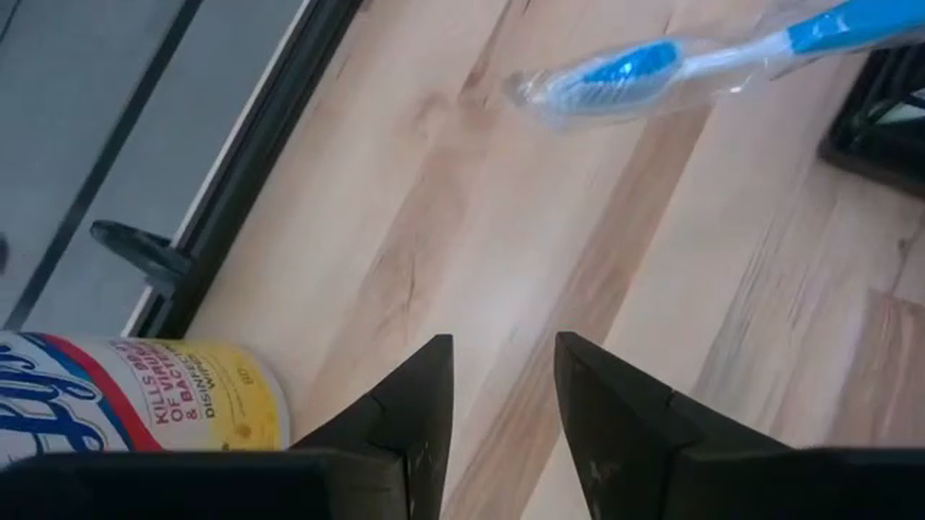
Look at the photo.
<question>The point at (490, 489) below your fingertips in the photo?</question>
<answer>Yes</answer>
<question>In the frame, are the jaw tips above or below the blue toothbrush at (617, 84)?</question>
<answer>Below</answer>
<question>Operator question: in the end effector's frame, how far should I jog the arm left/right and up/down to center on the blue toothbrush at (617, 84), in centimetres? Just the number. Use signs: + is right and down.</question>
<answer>[2.4, -5.8]</answer>
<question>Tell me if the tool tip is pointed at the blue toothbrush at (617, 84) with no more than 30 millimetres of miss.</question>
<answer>No</answer>
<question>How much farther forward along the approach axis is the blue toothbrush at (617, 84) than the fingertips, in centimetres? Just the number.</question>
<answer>1.5</answer>
